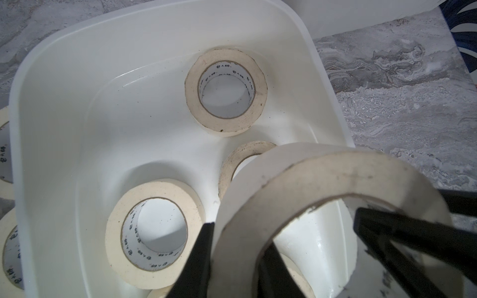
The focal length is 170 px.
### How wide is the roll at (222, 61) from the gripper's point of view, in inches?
about 4.6 in

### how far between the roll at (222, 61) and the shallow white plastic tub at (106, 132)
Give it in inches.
about 7.8 in

